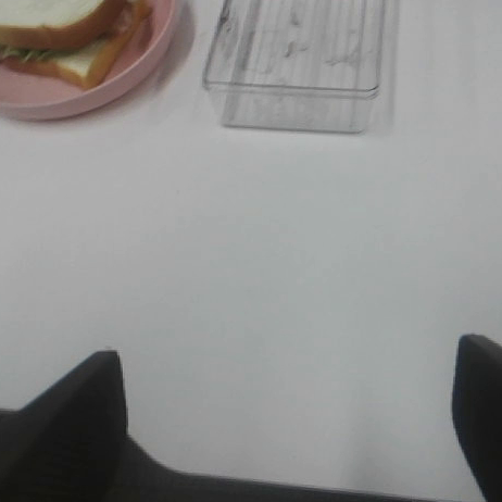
Input: Must the end effector translate rightward to align with the slice located at 20,23? Return a boolean.
Output: false
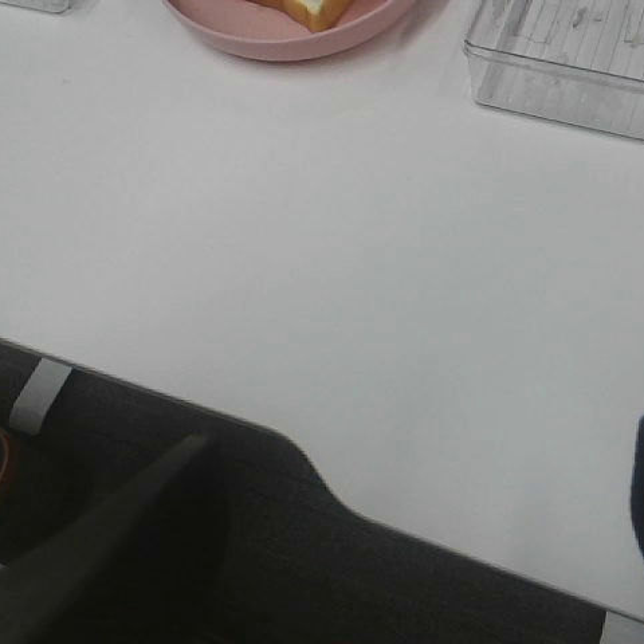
Input: Must the end effector translate rightward to align with the pink plate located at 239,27? Return a boolean.
Output: false
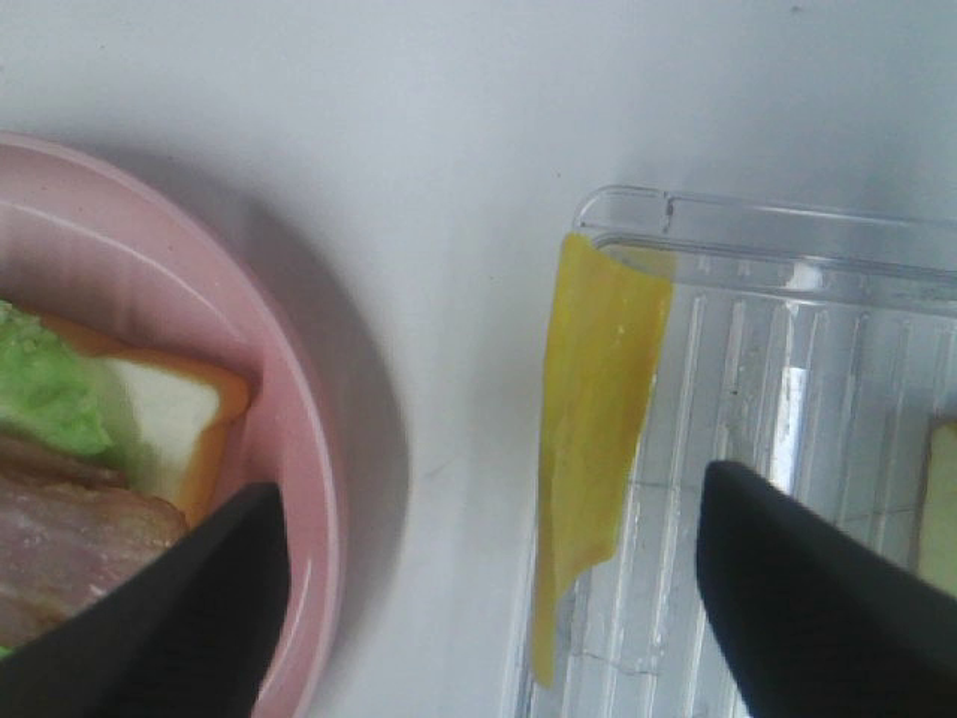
Input: Must the end effector translate rightward to align with the pink plate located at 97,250? Return a boolean.
Output: false
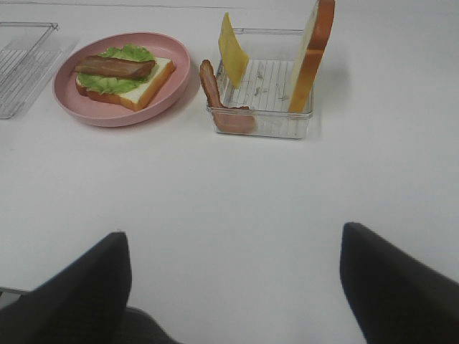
Input: Must the end effector translate rightward to align with the slice located at 136,99? Return a boolean.
Output: false
